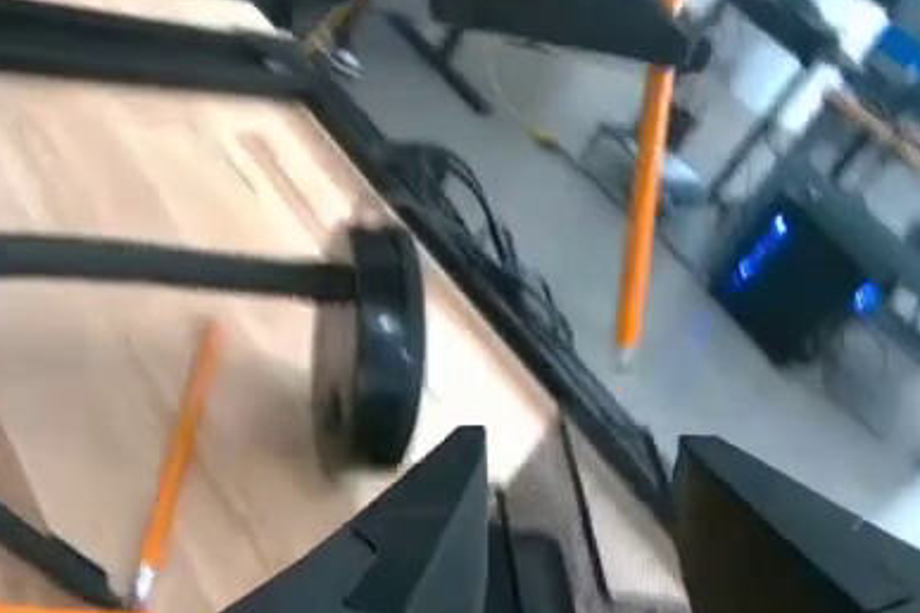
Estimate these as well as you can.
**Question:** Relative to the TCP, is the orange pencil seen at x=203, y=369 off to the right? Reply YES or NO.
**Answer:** NO

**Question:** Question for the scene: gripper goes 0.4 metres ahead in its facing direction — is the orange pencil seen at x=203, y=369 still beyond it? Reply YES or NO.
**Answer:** NO

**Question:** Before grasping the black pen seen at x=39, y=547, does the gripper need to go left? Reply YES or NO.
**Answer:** YES

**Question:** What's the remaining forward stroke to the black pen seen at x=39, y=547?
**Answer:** 14.9 centimetres

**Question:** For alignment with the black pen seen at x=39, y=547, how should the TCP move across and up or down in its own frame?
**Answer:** 19.5 centimetres to the left, then 13.0 centimetres down

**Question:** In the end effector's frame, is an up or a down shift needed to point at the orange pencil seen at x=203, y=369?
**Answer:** down

